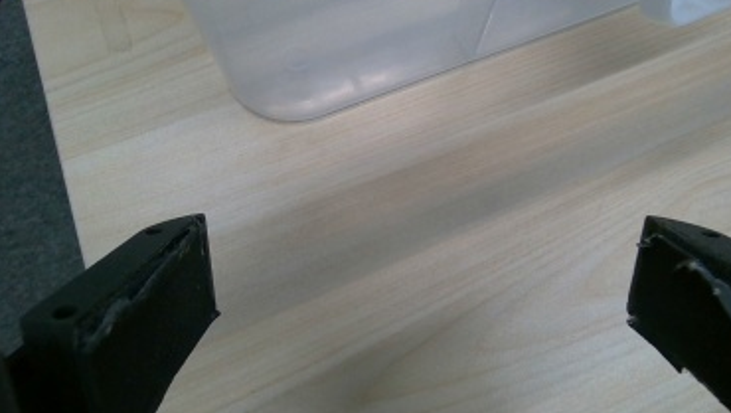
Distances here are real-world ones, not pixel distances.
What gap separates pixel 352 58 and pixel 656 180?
12.9 centimetres

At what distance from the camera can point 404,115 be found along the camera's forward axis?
0.553 ft

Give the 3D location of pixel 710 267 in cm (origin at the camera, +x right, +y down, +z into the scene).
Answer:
(5.8, 1.0, 6.9)

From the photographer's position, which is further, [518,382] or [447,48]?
[447,48]

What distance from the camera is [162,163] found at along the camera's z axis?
16.3 centimetres

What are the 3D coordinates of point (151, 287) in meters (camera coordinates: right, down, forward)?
(-0.036, 0.014, 0.073)

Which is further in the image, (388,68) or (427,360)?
(388,68)

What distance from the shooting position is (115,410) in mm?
65

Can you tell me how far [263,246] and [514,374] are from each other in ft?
0.315

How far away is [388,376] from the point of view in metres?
0.140

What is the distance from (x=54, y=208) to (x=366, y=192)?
2.777 feet

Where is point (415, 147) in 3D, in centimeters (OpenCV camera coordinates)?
(1.9, -2.3, 16.5)

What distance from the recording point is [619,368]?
140 millimetres

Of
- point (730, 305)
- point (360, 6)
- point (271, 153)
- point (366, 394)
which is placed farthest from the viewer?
point (360, 6)

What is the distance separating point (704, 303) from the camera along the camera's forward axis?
0.069 metres

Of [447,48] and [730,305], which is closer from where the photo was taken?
[730,305]

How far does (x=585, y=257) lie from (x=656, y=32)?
0.357 ft

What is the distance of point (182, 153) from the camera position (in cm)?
16.4

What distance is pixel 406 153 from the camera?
0.164 meters

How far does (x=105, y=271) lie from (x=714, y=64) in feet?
0.750

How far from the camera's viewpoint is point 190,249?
86mm

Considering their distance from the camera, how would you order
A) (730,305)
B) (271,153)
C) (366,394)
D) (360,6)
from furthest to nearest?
1. (360,6)
2. (271,153)
3. (366,394)
4. (730,305)

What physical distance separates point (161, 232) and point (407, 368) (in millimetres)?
92
